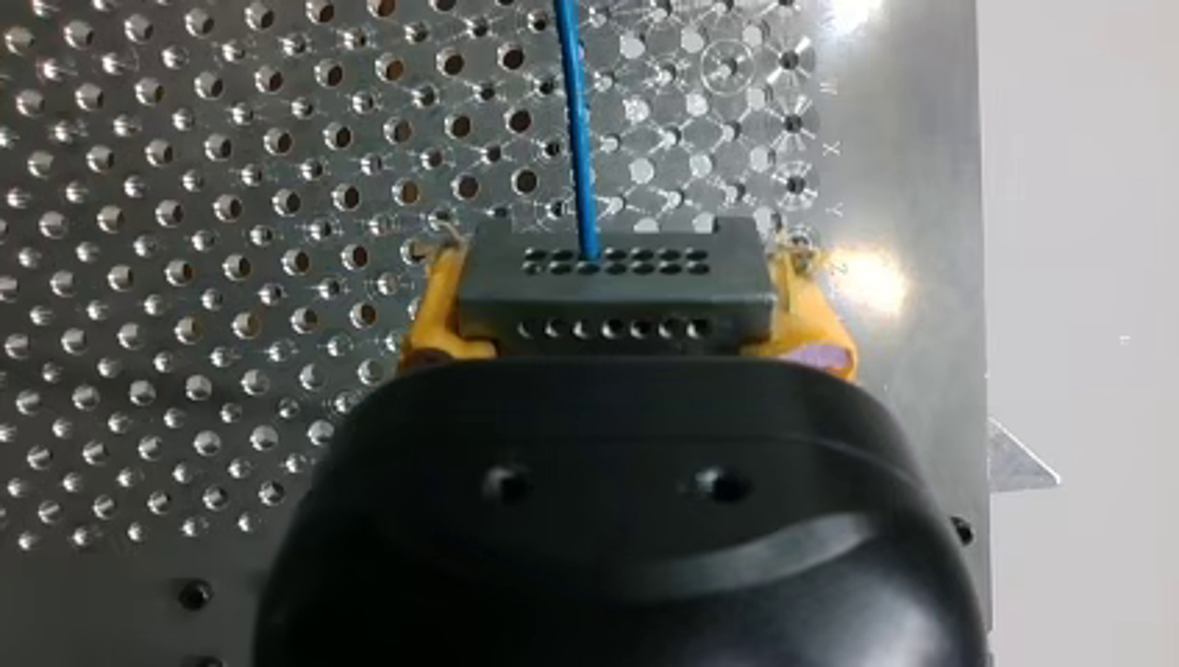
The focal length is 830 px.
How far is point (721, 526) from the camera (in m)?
0.072
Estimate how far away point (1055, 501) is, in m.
0.313
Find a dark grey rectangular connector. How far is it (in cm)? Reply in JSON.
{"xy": [674, 298], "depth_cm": 12.0}
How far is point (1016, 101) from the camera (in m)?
0.283
